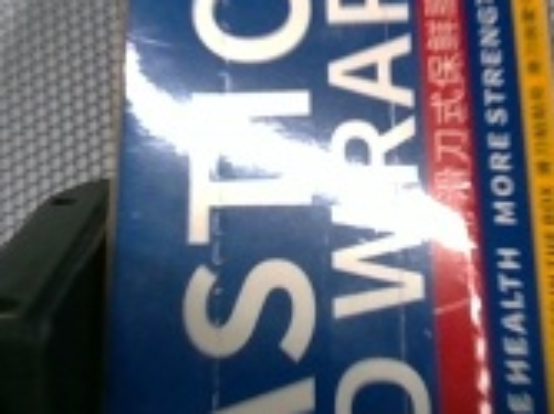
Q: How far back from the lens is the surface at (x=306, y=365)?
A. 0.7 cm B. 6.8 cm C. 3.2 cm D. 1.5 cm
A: B
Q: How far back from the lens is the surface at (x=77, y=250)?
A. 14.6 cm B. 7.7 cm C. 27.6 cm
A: B
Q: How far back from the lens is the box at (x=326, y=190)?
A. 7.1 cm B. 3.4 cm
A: A
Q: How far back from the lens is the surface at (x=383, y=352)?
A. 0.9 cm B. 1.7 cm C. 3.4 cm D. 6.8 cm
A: D
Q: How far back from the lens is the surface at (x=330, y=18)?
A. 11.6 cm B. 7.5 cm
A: B
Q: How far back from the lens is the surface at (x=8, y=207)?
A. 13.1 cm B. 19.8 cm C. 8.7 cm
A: B
